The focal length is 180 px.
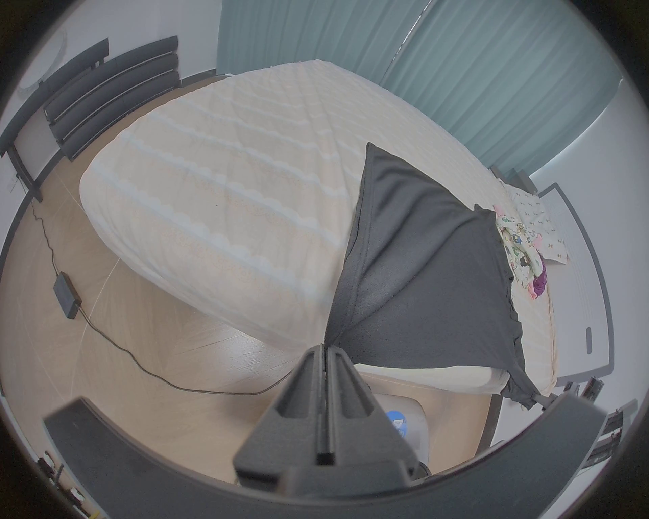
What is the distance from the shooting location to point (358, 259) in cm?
21.4

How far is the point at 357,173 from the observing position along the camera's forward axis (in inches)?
11.98

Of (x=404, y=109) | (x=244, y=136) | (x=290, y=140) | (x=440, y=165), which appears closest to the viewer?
(x=244, y=136)

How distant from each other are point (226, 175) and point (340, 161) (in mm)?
193

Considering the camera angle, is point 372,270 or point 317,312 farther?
point 372,270

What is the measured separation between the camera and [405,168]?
0.333 meters

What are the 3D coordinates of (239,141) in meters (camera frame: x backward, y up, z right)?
(-0.247, 0.201, -0.143)

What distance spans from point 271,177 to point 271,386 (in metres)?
0.602

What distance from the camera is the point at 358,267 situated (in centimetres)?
21.0

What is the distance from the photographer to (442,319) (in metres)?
0.226

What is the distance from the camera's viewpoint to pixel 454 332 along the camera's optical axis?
0.732 feet

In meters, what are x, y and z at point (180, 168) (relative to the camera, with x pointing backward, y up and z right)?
(-0.194, 0.133, -0.208)

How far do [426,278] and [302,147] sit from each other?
304 mm

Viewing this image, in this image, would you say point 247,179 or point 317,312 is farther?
point 247,179

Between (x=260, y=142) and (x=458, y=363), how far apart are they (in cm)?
49.7

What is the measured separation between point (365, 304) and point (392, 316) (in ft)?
0.146

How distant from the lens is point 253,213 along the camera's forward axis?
0.207 metres

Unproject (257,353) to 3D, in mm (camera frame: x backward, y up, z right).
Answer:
(-515, -307, -216)

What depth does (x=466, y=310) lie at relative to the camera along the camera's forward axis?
24.3cm

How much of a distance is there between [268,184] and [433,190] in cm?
34.1

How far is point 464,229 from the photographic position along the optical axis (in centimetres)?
31.7

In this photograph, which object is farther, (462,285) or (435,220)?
(435,220)

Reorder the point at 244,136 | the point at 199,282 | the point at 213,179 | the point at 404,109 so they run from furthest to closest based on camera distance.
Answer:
the point at 404,109 > the point at 244,136 > the point at 213,179 > the point at 199,282
